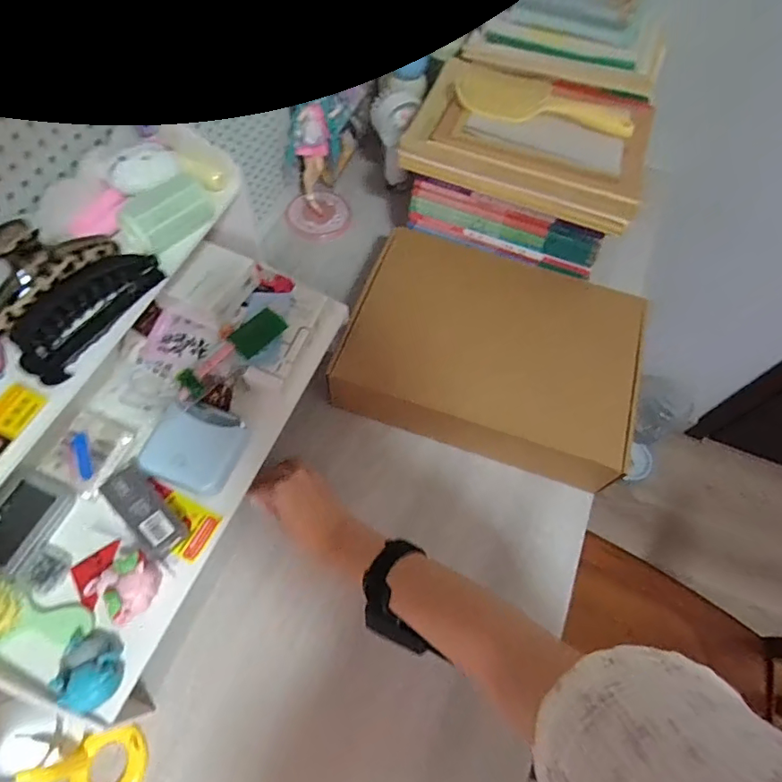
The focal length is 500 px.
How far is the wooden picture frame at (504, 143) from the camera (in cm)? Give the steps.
Opposite edges: (414, 116), (644, 181)
True span ≈ 31.0 cm
Apparent span = √((644 − 414)² + (181 − 116)²) = 239 px
Depth = focal length × true span ÷ apparent span = 500 × 31.0 ÷ 239 = 64.9 cm
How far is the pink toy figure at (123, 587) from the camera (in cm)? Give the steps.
Opposite edges: (92, 611), (158, 565)
True span ≈ 7.0 cm
Apparent span = √((158 − 92)² + (611 − 565)²) = 80 px
Depth = focal length × true span ÷ apparent span = 500 × 7.0 ÷ 80 = 43.8 cm
